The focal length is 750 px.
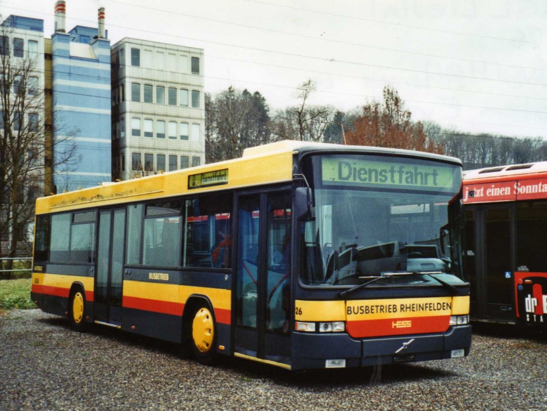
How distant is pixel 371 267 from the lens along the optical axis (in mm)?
8374

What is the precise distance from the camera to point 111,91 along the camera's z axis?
72.4 metres

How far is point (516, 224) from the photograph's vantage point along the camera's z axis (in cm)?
1293

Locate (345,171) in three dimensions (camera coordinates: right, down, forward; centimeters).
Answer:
(82, -38, 849)

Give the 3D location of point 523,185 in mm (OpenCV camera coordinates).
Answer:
(4282, -350, 12831)

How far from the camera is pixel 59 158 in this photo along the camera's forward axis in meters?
63.1

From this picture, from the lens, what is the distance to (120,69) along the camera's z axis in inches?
2817

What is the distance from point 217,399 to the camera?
7.81 meters

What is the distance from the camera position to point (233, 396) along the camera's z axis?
7.96 meters

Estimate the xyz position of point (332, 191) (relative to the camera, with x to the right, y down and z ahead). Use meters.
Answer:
(0.65, -0.16, 8.35)

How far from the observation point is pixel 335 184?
8385 millimetres

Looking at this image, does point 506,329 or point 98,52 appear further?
point 98,52

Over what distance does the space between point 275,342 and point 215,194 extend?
2.54 m

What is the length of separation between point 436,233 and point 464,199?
5602 millimetres

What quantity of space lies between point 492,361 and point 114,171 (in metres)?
65.4

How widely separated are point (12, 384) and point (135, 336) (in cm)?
564

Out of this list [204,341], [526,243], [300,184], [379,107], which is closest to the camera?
[300,184]

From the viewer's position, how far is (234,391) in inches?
325

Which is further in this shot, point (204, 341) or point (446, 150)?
point (446, 150)

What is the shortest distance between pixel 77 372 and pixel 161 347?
117 inches

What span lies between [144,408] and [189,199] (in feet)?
14.0

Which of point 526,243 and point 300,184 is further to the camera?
point 526,243

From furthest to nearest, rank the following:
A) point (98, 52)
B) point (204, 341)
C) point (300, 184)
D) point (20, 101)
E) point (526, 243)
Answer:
point (98, 52) → point (20, 101) → point (526, 243) → point (204, 341) → point (300, 184)
